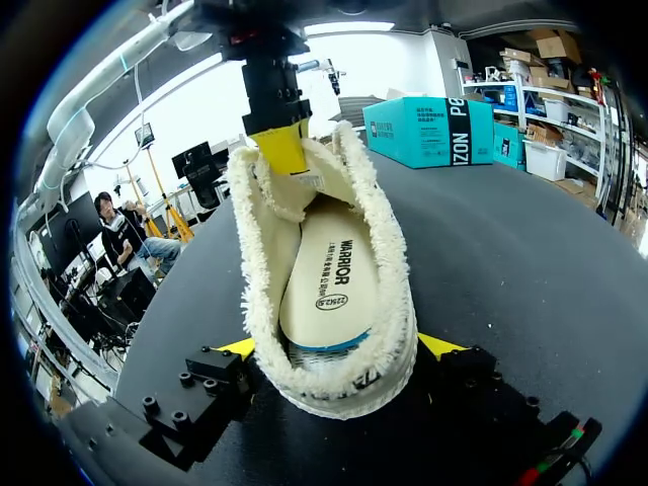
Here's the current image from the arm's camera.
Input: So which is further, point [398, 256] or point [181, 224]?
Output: Point [181, 224].
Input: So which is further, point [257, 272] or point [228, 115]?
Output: Point [228, 115].
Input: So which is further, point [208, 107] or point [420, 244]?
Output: Point [208, 107].
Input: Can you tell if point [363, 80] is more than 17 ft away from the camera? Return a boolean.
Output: False
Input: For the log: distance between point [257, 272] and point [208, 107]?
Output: 12.4 ft.
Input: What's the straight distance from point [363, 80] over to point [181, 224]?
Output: 11.4 ft.
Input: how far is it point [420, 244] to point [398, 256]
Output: 0.4 ft.
